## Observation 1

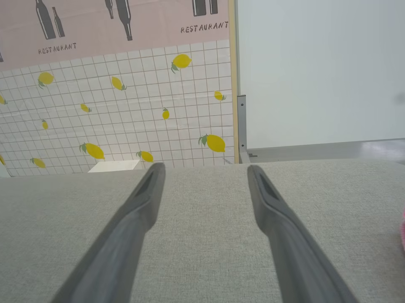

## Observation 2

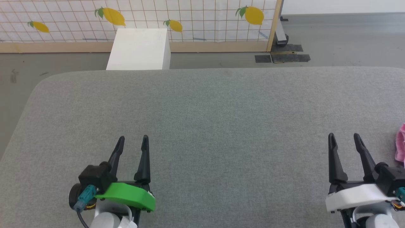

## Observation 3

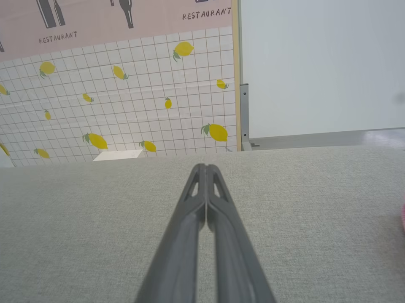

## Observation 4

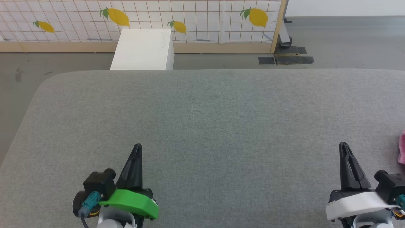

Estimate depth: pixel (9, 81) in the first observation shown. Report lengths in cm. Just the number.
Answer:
86.7
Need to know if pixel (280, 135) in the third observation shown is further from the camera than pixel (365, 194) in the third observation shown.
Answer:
Yes.
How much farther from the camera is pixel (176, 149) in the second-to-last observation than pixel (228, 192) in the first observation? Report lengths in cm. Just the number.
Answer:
64.9
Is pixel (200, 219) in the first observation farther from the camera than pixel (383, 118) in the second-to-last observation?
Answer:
No.
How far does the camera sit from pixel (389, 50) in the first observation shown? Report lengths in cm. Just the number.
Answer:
85.7
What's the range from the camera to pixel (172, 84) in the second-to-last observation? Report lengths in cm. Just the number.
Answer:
84.8
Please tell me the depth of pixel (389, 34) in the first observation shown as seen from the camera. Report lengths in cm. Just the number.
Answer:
83.2
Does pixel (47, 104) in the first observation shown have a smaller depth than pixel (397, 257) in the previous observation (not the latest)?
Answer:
No.
